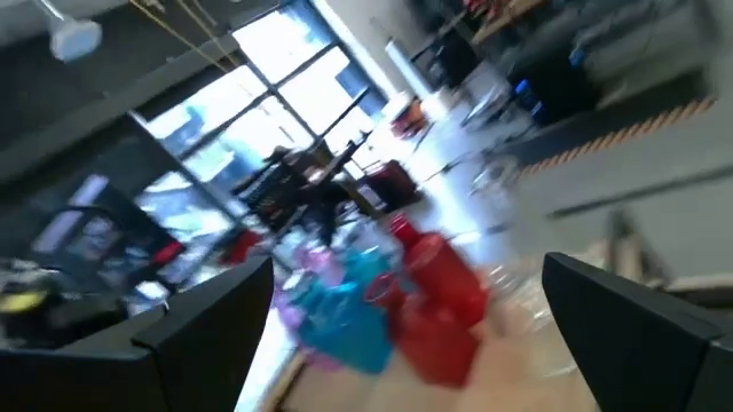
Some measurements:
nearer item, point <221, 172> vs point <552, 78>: Point <552, 78>.
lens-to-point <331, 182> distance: 2.8m.
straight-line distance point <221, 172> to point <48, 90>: 1.4m.
